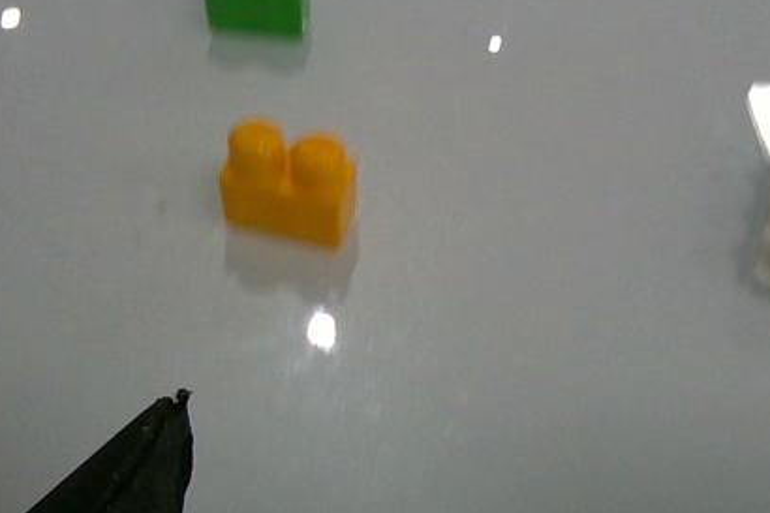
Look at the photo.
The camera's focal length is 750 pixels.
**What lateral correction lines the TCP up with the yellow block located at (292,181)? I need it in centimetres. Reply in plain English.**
The sideways correction needed to align the end effector with the yellow block located at (292,181) is 6.5 centimeters to the left.

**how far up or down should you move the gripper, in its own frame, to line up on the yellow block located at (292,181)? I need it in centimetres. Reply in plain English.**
For the arm to point straight at the yellow block located at (292,181), its up/down shift in the gripper's own frame is 9.7 centimeters down.

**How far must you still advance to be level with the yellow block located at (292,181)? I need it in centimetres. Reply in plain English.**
In the pointing direction, the distance still to close between the jaws and the yellow block located at (292,181) is 25.6 centimeters.

